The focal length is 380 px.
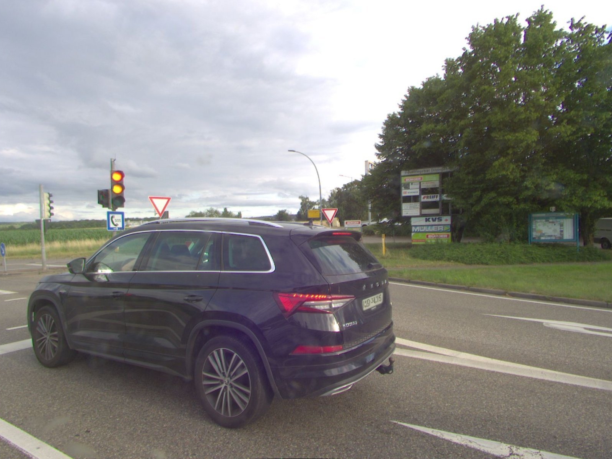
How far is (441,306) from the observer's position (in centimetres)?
829

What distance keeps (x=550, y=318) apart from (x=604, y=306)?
205 centimetres

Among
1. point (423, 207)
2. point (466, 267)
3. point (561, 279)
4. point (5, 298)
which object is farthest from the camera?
point (423, 207)

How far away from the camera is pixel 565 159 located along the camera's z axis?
20671mm

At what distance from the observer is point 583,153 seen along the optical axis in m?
21.1

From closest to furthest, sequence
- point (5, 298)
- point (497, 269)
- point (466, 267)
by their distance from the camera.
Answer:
point (5, 298) < point (497, 269) < point (466, 267)

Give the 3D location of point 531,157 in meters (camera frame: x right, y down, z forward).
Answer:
(12.24, -3.79, 20.88)

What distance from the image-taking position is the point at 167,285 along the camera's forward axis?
3.25 meters

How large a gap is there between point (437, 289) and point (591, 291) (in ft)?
11.8

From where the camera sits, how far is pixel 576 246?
19780 mm

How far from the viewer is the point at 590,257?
18895 millimetres

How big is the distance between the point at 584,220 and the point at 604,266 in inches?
280

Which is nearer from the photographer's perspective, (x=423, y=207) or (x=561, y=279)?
(x=561, y=279)

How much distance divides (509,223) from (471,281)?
438 inches

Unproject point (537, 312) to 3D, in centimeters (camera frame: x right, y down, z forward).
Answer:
(464, 160, 764)

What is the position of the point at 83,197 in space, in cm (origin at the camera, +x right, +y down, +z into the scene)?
(-1115, -153, 1847)

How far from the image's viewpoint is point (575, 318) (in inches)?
279

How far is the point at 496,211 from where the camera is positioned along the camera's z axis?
19.5 meters

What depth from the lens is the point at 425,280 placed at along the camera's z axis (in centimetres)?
1181

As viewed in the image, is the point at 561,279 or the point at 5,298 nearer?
the point at 5,298

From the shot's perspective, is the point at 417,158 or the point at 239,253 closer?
the point at 239,253

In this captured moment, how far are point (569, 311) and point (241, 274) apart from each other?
770 cm

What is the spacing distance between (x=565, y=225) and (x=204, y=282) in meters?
21.4
